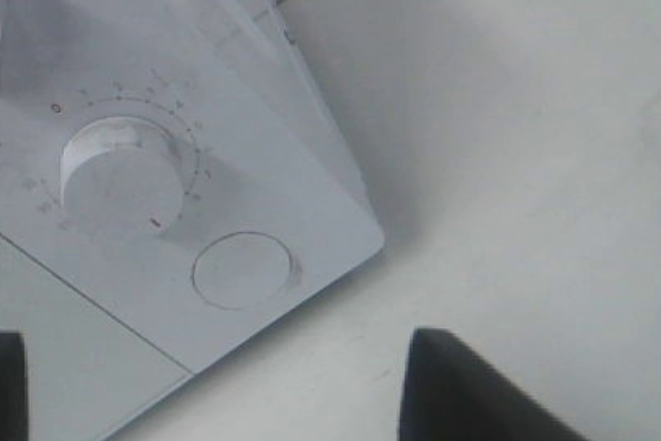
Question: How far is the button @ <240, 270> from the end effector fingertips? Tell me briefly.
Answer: Straight-line range from the fingertips to the button @ <240, 270>: 16.5 centimetres.

